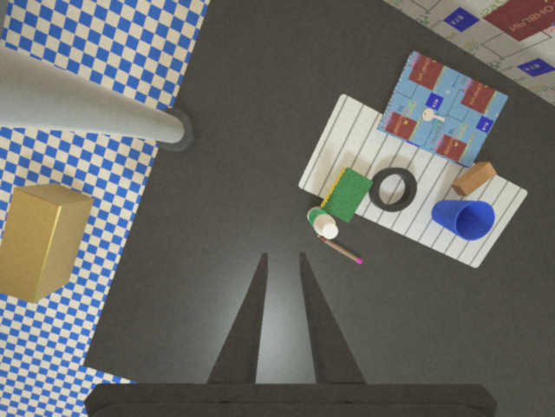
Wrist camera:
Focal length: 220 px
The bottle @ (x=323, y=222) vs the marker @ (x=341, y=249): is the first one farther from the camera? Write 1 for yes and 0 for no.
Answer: 0
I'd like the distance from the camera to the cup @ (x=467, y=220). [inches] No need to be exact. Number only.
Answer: 21
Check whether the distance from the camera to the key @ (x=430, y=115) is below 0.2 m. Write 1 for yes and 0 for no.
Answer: 0
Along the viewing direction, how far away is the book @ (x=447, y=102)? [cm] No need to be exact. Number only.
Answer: 50
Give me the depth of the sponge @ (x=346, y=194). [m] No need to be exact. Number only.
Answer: 0.52
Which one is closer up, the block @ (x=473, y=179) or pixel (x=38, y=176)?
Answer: block @ (x=473, y=179)
